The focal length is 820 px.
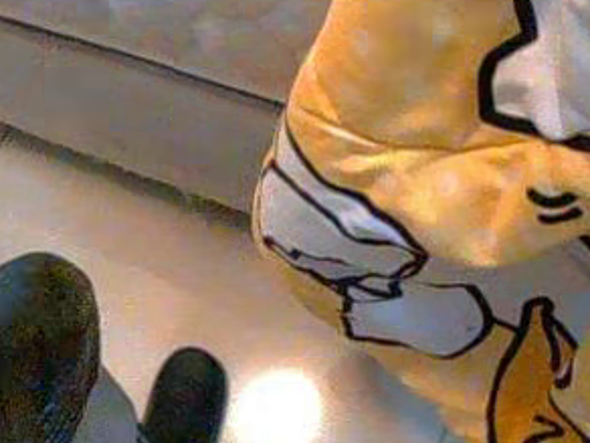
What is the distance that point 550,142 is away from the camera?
0.944 feet

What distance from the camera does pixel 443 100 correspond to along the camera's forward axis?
0.303m

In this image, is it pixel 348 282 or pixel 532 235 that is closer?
pixel 532 235

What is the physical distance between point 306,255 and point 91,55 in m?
0.239

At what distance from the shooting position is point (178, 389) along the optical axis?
0.721 meters

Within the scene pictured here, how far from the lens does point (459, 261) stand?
13.29 inches

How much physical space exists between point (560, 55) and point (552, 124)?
29mm

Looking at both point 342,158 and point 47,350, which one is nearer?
point 47,350

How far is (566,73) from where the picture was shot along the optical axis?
0.845 ft

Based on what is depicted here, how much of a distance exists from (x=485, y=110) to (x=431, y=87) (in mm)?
22

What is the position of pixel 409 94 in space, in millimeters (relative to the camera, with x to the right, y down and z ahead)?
(42, -48, 304)

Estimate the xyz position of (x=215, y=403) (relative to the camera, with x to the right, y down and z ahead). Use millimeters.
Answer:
(-73, 160, 720)

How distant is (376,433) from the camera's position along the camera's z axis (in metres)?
0.702

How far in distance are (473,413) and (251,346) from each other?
0.275 meters

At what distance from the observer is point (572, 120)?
0.876ft

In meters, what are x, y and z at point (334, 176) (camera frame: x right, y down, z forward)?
(0.016, -0.019, 0.347)

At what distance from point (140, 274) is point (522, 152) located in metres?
0.546

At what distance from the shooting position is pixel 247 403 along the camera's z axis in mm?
727

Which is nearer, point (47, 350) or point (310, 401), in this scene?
point (47, 350)

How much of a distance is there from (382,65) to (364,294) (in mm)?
213

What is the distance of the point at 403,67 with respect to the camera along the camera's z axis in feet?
0.970

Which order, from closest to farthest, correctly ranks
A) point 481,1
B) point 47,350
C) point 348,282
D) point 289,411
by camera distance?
1. point 47,350
2. point 481,1
3. point 348,282
4. point 289,411

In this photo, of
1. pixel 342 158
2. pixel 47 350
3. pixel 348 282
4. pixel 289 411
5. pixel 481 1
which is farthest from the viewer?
pixel 289 411
